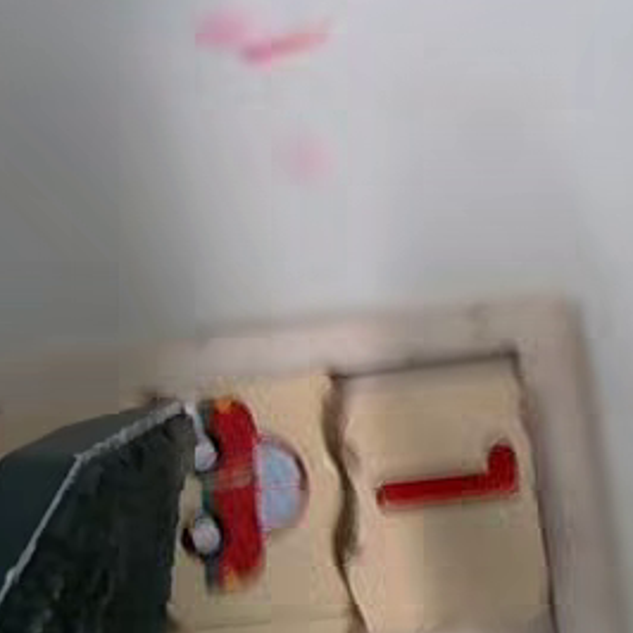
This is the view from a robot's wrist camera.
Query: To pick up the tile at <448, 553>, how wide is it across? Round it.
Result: I'd estimate 1 inch.
